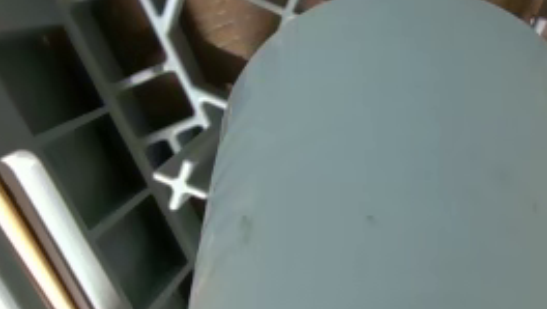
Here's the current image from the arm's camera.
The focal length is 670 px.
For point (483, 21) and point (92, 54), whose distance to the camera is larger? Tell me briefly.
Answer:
Of point (483, 21) and point (92, 54), the one sitting further away is point (92, 54).
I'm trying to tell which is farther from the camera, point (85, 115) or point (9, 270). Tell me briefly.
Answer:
Of the two, point (85, 115) and point (9, 270), the farther is point (85, 115).
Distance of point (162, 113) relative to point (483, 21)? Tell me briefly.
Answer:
In the real scene, point (483, 21) and point (162, 113) are separated by 16.8 centimeters, point to point.
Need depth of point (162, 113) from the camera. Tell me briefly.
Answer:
The estimated depth of point (162, 113) from the camera is 25.1 centimeters.
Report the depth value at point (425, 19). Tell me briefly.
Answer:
Relative to the camera, point (425, 19) sits at a depth of 9.7 centimeters.
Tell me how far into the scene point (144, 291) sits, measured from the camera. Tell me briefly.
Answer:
Point (144, 291) appears at a camera distance of 22.6 centimeters.
